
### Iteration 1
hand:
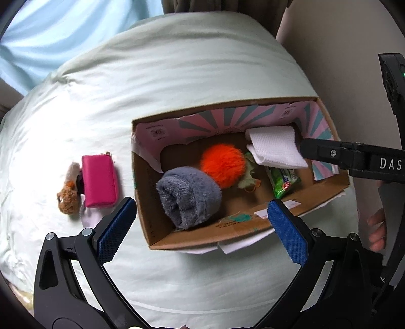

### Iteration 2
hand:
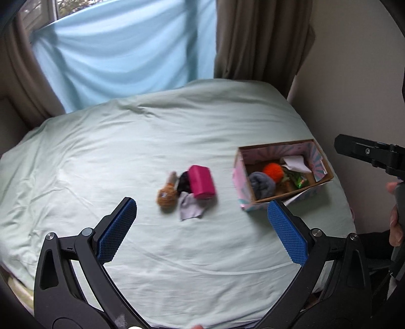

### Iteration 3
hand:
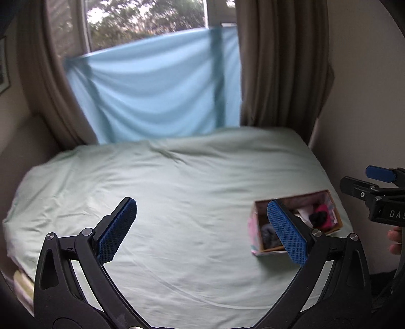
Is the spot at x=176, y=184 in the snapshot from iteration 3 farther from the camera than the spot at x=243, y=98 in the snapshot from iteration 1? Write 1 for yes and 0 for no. 1
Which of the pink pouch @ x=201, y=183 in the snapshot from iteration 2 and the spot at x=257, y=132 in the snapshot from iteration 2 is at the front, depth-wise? The pink pouch @ x=201, y=183 in the snapshot from iteration 2.
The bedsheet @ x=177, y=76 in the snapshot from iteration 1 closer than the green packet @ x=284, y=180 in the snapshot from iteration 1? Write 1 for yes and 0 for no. 0
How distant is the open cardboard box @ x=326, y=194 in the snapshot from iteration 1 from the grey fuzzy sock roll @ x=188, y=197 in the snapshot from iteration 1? ~21.0 centimetres.
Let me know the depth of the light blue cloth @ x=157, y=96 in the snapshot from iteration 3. ~89.0 centimetres.
